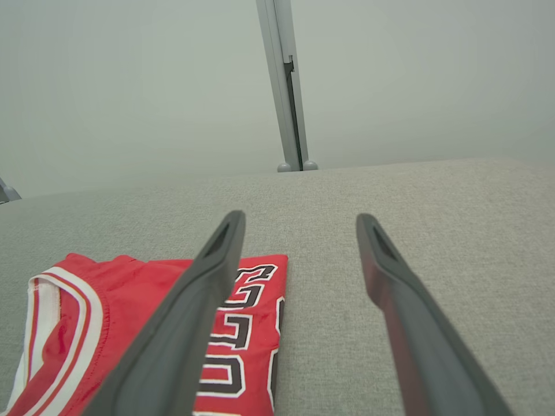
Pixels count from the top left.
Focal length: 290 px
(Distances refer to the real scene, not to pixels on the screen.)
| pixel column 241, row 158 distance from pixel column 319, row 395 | 64 cm |
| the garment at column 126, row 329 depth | 22 cm |
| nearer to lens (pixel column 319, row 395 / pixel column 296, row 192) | pixel column 319, row 395 |
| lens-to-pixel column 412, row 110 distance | 61 cm |
